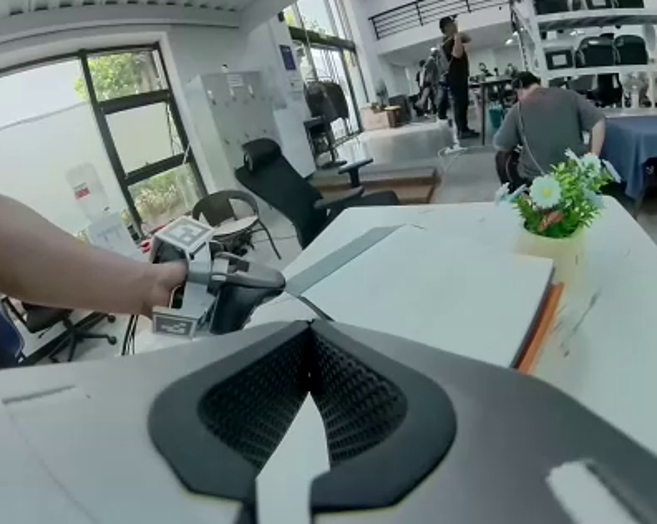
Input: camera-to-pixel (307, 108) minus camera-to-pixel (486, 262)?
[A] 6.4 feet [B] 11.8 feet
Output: B
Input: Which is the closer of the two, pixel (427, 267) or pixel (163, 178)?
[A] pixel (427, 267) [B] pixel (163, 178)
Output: A
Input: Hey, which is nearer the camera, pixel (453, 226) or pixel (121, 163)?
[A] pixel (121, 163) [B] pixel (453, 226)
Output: B
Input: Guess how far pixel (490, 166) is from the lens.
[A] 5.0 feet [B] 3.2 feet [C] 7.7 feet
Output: C
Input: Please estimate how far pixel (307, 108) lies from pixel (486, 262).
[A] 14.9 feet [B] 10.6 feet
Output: A
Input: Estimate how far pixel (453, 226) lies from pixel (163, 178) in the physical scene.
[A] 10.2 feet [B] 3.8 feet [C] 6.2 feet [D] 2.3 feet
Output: A
